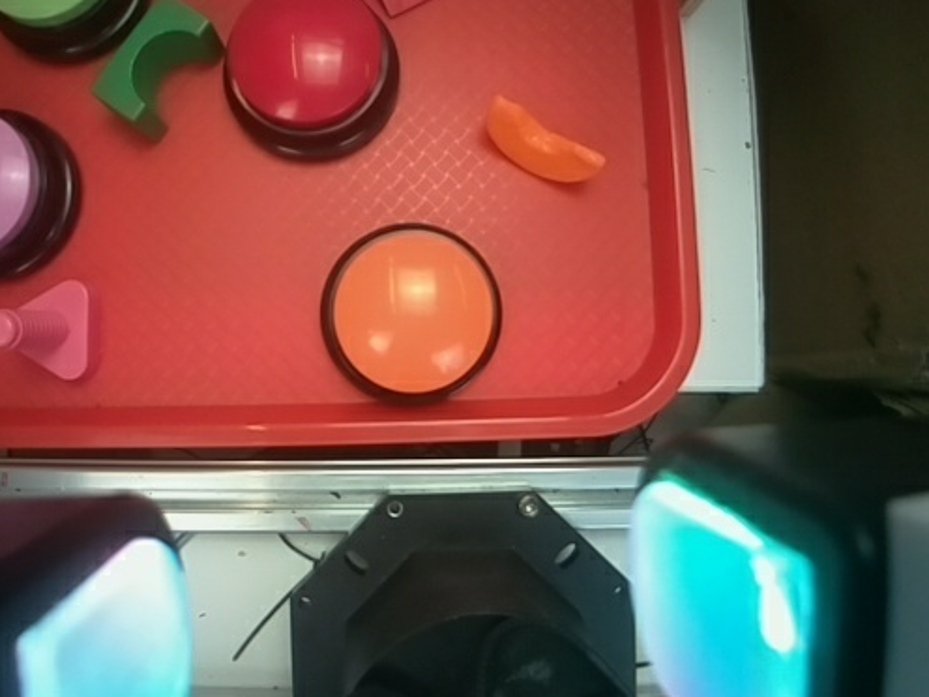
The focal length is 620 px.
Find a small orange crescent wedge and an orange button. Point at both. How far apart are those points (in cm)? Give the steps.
Small orange crescent wedge: at (545, 143), depth ≈ 30.0 cm
Orange button: at (412, 310), depth ≈ 28.0 cm
Offset in the image plane ≈ 10.4 cm
Depth offset = 30.0 - 28.0 = 2.0 cm
Total distance = √(offset in the image plane² + depth offset²) = √(10.4² + 2.0²) = 10.6 cm
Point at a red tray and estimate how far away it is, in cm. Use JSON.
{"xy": [590, 325], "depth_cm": 31.7}
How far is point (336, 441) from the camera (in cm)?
30.0
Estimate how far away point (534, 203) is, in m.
0.319
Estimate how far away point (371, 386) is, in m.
0.297
